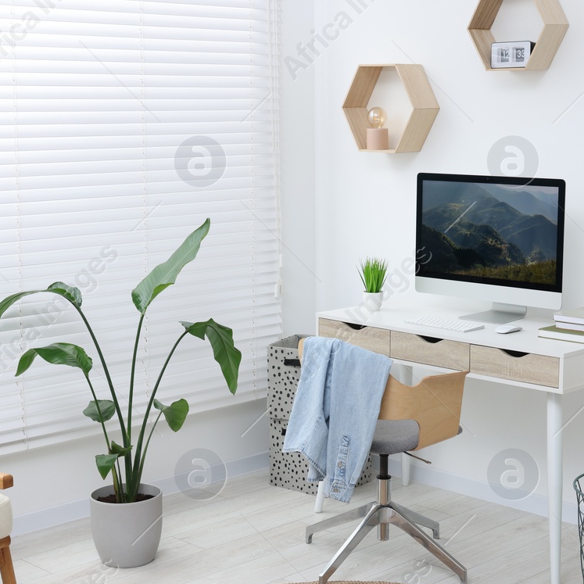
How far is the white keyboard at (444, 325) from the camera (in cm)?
390.2
